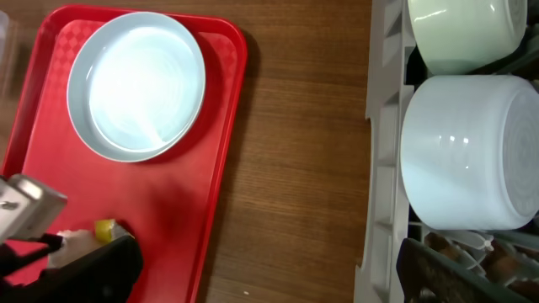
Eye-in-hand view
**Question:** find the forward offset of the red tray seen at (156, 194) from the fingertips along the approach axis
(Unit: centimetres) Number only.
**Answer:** 20.4

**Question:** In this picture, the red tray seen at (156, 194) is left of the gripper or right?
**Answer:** left

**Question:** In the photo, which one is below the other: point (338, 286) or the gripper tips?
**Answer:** point (338, 286)

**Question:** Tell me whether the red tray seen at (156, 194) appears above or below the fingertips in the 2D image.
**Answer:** above

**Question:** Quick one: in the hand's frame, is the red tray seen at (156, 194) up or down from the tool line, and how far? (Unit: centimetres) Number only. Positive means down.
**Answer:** 11.2

